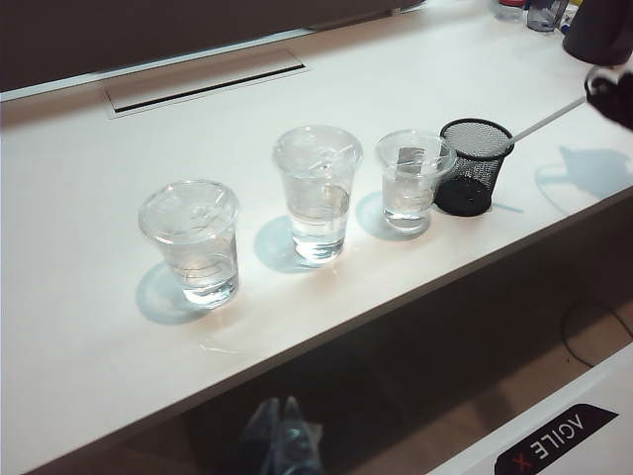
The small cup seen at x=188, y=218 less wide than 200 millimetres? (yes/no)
yes

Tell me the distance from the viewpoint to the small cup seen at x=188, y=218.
Somewhere near 437 millimetres.

